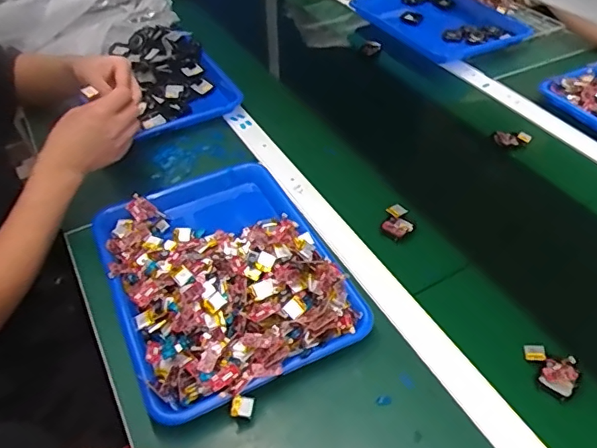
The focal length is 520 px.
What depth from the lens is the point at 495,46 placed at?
38.05 inches

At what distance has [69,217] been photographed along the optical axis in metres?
0.682

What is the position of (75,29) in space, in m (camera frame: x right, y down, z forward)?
(-0.427, -0.373, 0.993)

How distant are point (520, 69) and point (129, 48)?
726 mm

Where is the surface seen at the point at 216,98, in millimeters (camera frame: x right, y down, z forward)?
(-140, -215, 886)

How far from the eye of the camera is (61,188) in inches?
25.32

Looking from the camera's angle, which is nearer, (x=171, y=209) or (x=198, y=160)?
(x=171, y=209)

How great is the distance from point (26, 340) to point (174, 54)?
0.551 meters

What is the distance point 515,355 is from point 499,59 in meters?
0.650

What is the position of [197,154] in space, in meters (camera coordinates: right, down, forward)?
(-0.157, -0.109, 0.809)

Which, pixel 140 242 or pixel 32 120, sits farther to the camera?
pixel 32 120

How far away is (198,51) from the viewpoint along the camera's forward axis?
0.988 m

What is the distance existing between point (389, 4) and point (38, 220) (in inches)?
33.53

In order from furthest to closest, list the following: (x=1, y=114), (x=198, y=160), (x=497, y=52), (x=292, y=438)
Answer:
(x=497, y=52) → (x=1, y=114) → (x=198, y=160) → (x=292, y=438)

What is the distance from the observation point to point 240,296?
21.73 inches

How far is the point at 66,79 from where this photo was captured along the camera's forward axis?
2.687 feet

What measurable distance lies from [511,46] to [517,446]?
756mm

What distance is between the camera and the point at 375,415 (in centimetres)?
50.5

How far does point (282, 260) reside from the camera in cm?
59.1

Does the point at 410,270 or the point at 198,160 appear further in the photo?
the point at 198,160

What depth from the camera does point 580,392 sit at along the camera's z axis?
515 mm

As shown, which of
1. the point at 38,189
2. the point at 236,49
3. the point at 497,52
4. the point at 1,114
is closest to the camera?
the point at 38,189

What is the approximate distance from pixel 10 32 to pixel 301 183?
0.672m
